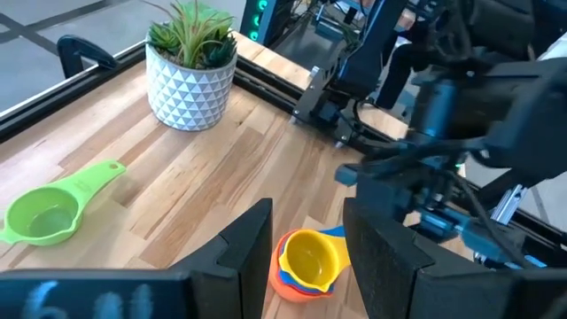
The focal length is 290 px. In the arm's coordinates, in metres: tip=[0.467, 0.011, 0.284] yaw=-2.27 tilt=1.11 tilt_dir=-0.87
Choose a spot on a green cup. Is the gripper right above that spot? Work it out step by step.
Green cup: at (44, 217)
Going straight down, the gripper lands: below the picture
Offset right in the picture ≈ -0.214 m
Offset up in the picture ≈ 0.116 m
Picture right, in the arm's axes = (cos(yaw), sin(yaw)) = (cos(-2.27), sin(-2.27)) = (-0.644, -0.765)
Picture up, in the arm's axes = (-sin(yaw), cos(yaw)) = (0.765, -0.644)
Move = offset right * picture right + offset up * picture up = -0.214 * (-0.644, -0.765) + 0.116 * (0.765, -0.644) = (0.227, 0.089) m
New position = tip + move = (0.467, 0.011) + (0.227, 0.089) = (0.694, 0.100) m
Length of the move = sqrt(0.227^2 + 0.089^2) = 0.244 m
Lined up (within 0.02 m)? 0.244 >= 0.02, so no
